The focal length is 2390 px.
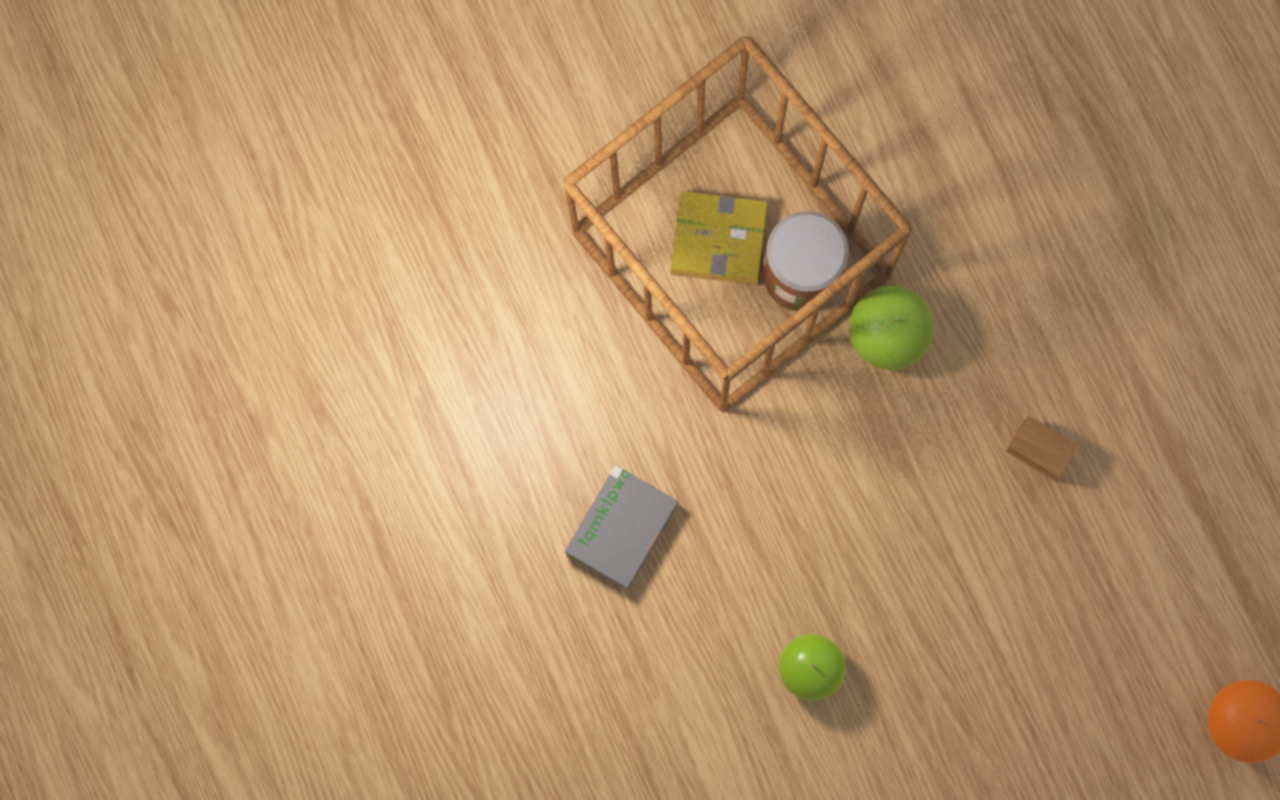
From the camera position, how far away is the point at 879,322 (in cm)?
219.3

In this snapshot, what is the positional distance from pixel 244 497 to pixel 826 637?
22.04 inches

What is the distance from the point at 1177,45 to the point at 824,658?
0.69 metres

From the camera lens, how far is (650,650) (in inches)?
87.51

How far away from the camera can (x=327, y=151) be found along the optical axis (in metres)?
2.30

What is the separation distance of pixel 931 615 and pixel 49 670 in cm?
82.2

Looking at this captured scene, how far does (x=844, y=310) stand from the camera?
2.25m

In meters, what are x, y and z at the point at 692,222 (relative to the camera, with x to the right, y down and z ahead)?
(0.049, -0.167, 2.253)

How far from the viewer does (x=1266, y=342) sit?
7.403 ft

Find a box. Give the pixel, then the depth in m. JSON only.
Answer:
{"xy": [621, 527], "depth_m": 2.211}

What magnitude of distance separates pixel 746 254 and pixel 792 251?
93mm

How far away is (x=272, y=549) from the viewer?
2242 millimetres

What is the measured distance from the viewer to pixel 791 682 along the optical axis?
217.1cm

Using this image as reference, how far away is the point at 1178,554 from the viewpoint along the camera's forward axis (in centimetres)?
222.9

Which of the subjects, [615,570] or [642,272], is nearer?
[642,272]

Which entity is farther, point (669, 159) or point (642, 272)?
point (669, 159)

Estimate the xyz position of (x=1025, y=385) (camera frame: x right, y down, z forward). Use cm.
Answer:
(36.3, -1.4, 225.4)
